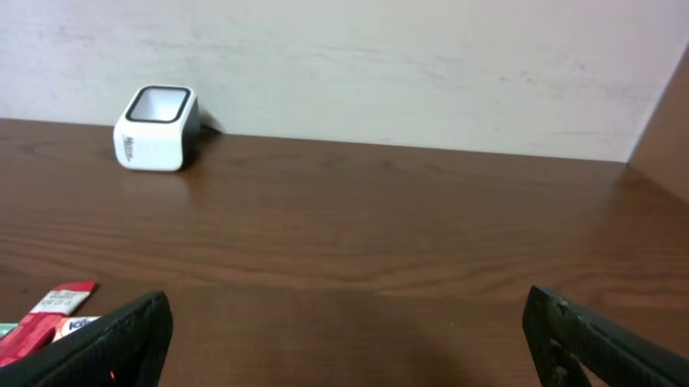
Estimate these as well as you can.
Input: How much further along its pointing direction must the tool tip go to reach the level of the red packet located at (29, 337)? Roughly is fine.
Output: 0.11 meters
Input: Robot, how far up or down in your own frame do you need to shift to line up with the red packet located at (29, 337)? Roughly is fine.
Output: Down: 0.13 meters
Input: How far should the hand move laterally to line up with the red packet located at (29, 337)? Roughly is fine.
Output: Left: 0.22 meters
